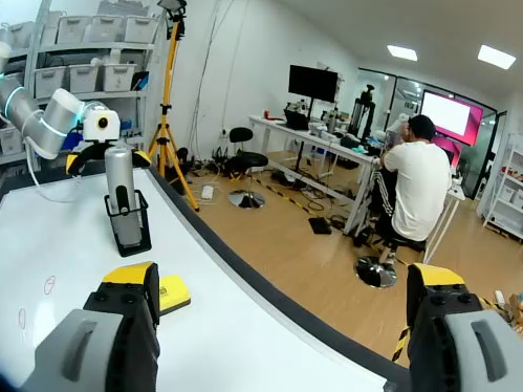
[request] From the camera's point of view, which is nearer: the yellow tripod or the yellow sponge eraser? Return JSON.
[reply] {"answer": "yellow sponge eraser"}
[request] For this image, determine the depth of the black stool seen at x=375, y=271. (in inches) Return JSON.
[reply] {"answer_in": 56.2}
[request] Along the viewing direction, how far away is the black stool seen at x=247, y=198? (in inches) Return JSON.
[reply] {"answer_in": 85.8}
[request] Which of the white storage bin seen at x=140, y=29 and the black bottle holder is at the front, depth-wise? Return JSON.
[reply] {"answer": "black bottle holder"}
